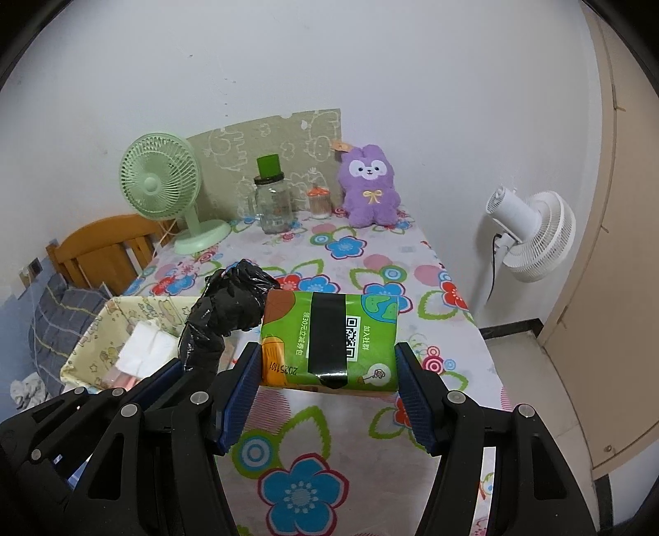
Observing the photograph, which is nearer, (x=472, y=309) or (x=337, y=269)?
(x=337, y=269)

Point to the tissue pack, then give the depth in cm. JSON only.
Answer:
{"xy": [330, 340], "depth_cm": 11.7}

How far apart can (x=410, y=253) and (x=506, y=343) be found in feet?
3.45

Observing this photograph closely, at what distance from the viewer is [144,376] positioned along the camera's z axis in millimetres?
202

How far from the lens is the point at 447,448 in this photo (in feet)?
0.19

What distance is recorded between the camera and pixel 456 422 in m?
0.06

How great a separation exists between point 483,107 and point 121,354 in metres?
0.95

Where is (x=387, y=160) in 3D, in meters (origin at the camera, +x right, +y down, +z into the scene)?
(0.154, -0.312, 0.584)

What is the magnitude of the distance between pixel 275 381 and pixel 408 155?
2.274 ft

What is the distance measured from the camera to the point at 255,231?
2.092 ft

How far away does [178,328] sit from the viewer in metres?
0.30

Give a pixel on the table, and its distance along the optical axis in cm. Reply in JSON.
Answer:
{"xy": [354, 417], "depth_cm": 24.3}

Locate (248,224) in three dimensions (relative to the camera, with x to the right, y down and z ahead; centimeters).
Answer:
(-22.3, -16.5, 68.0)

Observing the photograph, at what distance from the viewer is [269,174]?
1.737 feet

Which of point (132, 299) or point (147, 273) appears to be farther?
point (147, 273)

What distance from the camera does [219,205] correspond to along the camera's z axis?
0.71 m

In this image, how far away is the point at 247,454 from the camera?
0.21 metres

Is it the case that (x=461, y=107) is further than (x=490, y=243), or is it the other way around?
(x=490, y=243)

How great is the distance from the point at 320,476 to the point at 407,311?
253mm

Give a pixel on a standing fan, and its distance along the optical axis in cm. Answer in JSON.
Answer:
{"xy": [531, 235], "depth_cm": 52.3}
